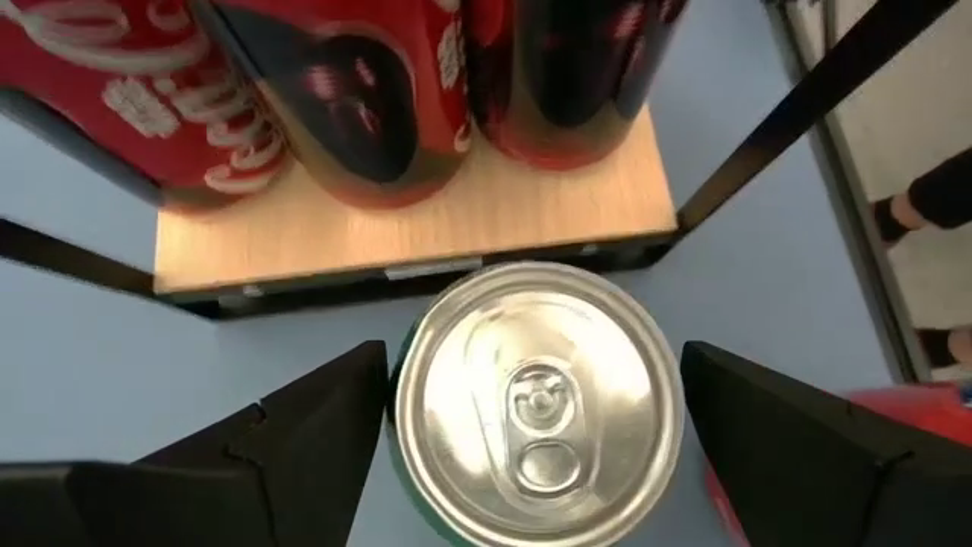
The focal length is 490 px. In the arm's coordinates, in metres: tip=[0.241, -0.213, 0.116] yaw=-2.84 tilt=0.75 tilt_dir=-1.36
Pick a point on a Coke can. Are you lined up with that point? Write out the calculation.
Coke can: pixel (116, 60)
Spot straight below the gripper: (536, 364)
Error right in the image ≈ -0.097 m
Error up in the image ≈ 0.065 m
Image right, in the arm's axes = (cos(yaw), sin(yaw)) = (cos(-2.84), sin(-2.84)) = (-0.955, -0.297)
Image up, in the arm's axes = (-sin(yaw), cos(yaw)) = (0.297, -0.955)
Move = error right × image right + error up × image up = -0.097 × (-0.955, -0.297) + 0.065 × (0.297, -0.955) = (0.112, -0.033) m
Target = tip + move = (0.241, -0.213) + (0.112, -0.033) = (0.353, -0.246) m
Length of the move = √(0.112² + (-0.033)²) = 0.117 m
Lined up (within 0.02 m)? 0.117 ≥ 0.02, so no
